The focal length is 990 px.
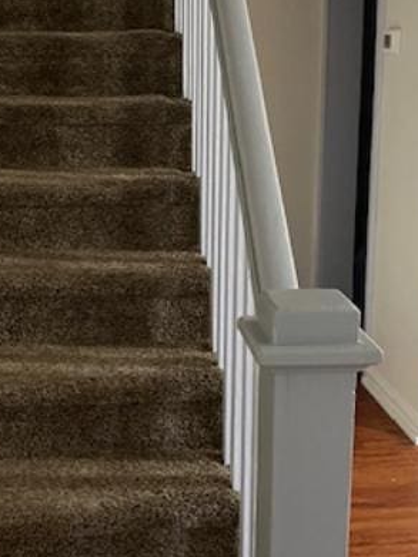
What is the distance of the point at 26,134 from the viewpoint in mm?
2608

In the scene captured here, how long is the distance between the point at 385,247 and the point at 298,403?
2593 millimetres

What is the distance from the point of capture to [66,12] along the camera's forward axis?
3.00 m

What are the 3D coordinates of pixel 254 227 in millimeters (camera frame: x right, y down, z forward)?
(70, -79, 1533)

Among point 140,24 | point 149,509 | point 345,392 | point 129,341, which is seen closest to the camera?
point 345,392

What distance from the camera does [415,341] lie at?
3.59 m

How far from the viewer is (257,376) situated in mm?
1574

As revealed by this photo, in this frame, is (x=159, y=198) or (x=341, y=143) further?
(x=341, y=143)

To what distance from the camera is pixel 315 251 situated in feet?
15.3

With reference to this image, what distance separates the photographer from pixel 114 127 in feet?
8.64

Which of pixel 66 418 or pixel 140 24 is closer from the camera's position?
pixel 66 418

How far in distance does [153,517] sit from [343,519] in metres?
0.62

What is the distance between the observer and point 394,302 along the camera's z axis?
3.78 m

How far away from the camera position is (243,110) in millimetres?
1699

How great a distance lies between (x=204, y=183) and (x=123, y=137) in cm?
38

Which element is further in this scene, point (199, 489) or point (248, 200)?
point (199, 489)

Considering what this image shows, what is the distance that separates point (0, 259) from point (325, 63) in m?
2.51

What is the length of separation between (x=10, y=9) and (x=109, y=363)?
1.36 meters

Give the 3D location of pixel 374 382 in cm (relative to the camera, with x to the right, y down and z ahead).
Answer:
(66, 41, 399)

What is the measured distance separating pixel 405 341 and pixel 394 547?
104cm

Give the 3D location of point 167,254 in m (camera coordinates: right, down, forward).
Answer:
(-0.10, -0.06, 2.42)

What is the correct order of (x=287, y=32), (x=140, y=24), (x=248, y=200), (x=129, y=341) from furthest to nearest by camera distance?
(x=287, y=32), (x=140, y=24), (x=129, y=341), (x=248, y=200)

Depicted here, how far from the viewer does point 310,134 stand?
4.59 m
